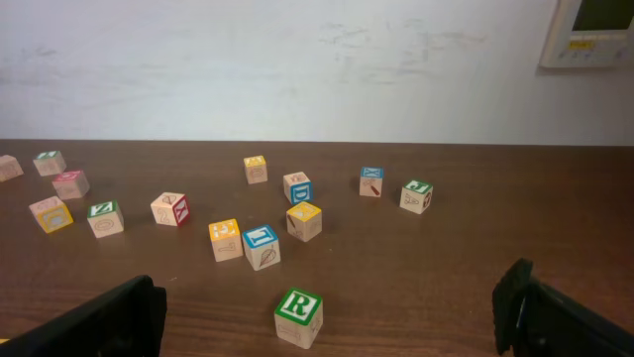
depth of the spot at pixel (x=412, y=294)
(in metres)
Roughly 0.304 metres.
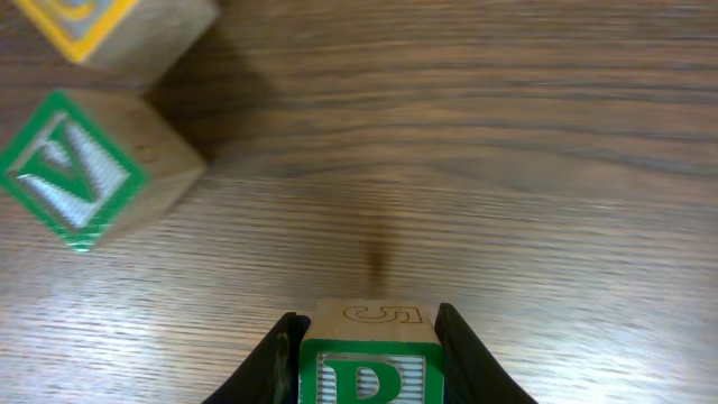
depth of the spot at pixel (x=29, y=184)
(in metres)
Roughly 0.090 metres.
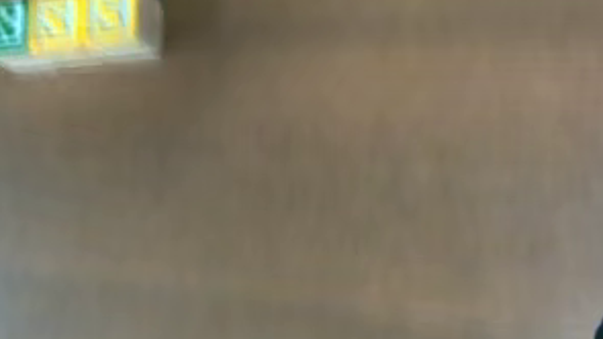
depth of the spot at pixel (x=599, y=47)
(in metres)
Roughly 0.293 metres.
